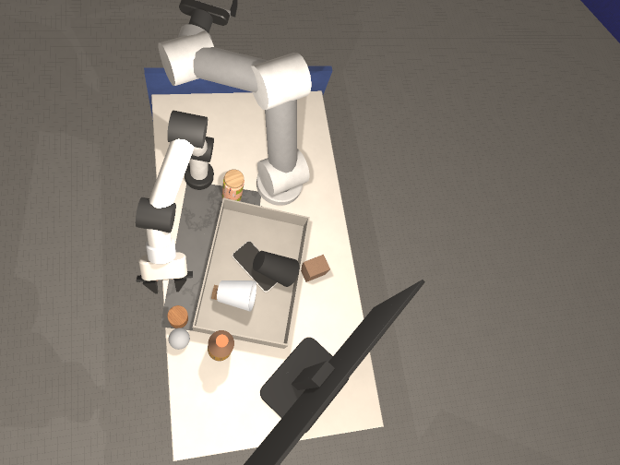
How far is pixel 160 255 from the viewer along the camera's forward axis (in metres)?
1.09

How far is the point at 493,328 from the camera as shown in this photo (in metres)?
2.55

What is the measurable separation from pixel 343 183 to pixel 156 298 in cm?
113.7

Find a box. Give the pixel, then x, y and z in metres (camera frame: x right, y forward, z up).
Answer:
[315, 268], at (0.013, 1.412, -0.102)

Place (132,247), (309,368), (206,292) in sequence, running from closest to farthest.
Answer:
1. (309,368)
2. (206,292)
3. (132,247)

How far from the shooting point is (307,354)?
138.2 cm

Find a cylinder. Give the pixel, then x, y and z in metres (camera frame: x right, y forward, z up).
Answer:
[178,316], at (-0.353, 1.296, -0.226)

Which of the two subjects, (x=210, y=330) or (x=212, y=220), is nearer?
(x=210, y=330)

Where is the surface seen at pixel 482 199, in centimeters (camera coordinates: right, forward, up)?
(96.8, 279.8, 18.4)

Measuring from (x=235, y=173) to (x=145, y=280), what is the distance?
1.355 feet

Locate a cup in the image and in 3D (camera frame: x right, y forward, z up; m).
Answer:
(237,293), at (-0.193, 1.288, -0.162)

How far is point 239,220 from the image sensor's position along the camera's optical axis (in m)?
1.48

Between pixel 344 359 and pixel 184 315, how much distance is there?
46.0cm

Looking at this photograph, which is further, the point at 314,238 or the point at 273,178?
the point at 314,238

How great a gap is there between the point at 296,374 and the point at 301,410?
283 millimetres

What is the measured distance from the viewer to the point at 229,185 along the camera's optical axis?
1370mm

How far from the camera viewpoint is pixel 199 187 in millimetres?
1469

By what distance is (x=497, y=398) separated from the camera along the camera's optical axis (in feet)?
7.99

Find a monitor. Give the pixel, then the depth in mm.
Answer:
(319, 378), 1101 mm

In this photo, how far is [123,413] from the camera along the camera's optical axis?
2.07 meters

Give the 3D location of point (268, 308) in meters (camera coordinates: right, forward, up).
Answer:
(-0.120, 1.409, -0.219)
